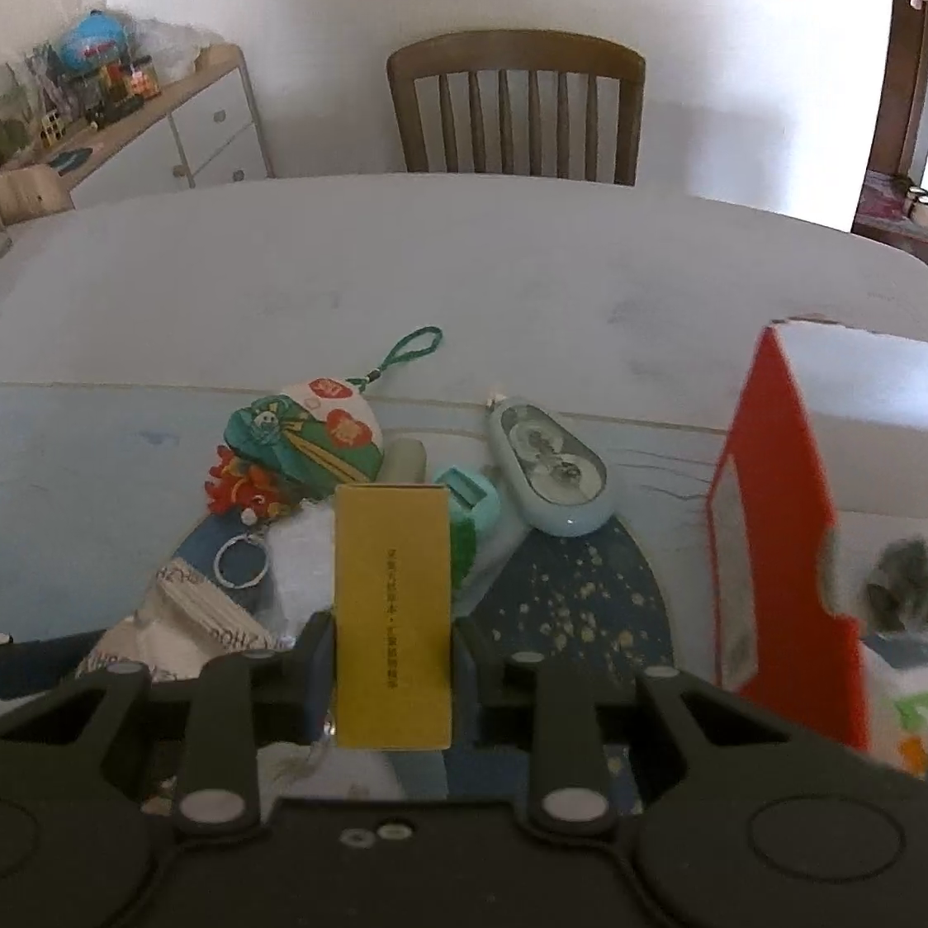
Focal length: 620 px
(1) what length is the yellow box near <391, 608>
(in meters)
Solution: 0.064 meters.
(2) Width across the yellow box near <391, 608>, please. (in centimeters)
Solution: 2.7 centimeters.
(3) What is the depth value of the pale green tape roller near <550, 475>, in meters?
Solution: 0.285 meters.
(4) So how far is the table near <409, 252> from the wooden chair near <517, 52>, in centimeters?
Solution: 73.8 centimeters.
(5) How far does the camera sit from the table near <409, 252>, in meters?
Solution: 0.446 meters.
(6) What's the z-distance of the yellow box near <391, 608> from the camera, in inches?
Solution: 5.6 inches.
